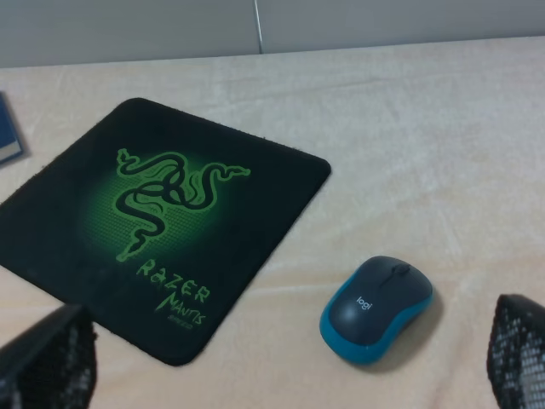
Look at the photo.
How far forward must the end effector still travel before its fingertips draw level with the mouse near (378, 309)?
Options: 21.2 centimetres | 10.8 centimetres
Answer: 21.2 centimetres
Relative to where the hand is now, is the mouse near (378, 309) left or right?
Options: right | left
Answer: right
